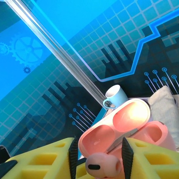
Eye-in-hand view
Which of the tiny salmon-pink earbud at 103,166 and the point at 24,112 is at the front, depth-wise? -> The tiny salmon-pink earbud at 103,166 is closer to the camera.
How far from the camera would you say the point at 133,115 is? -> Looks like 10.7 centimetres.
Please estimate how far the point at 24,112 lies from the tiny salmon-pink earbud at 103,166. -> Somewhere around 61.4 centimetres.
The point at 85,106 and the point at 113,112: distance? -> 70.9 centimetres or so.
